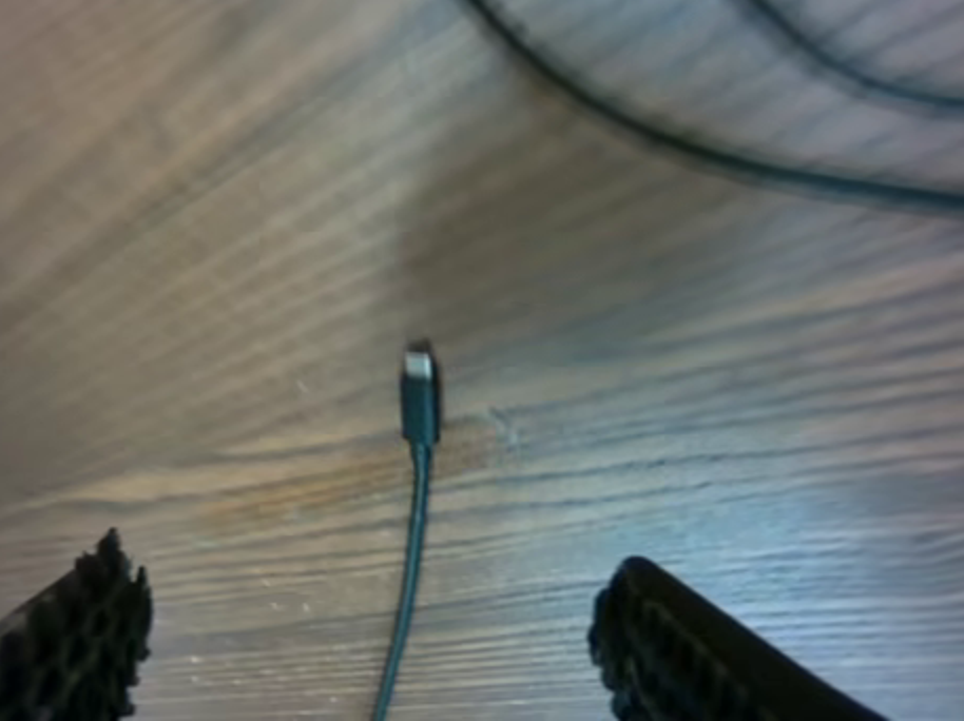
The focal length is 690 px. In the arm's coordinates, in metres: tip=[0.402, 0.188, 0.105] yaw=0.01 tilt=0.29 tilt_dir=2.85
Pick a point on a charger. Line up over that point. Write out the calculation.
Charger: pixel (420, 397)
Going straight down, the gripper lands at: (496, 337)
Gap right in the image ~ -0.020 m
Gap up in the image ~ -0.019 m
Image right, in the arm's axes = (cos(yaw), sin(yaw)) = (cos(0.01), sin(0.01)) = (1.000, 0.010)
Image up, in the arm's axes = (-sin(yaw), cos(yaw)) = (-0.010, 1.000)
Move = gap right * image right + gap up * image up = -0.020 * (1.000, 0.010) + (-0.019) * (-0.010, 1.000) = (-0.020, -0.019) m
New position = tip + move = (0.402, 0.188) + (-0.020, -0.019) = (0.382, 0.169) m
Length of the move = sqrt((-0.020)**2 + (-0.019)**2) = 0.028 m
Lined up before the move (within 0.02 m)? 0.028 >= 0.02, so no
